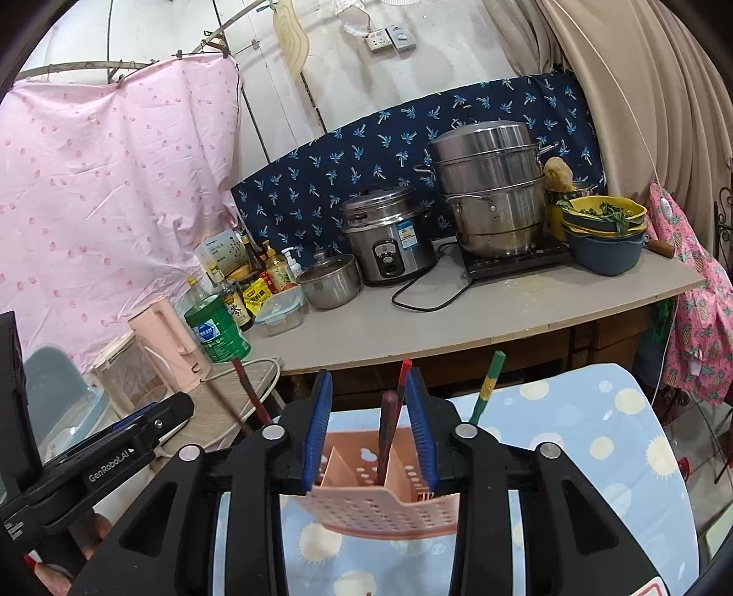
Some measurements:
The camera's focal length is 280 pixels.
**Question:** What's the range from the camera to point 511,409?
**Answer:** I'd say 0.358 meters.

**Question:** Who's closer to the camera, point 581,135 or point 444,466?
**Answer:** Point 444,466, by the look of it.

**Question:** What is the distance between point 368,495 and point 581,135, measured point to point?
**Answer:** Roughly 1.072 meters in a straight line.

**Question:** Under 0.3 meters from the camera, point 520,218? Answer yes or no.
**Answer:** No.

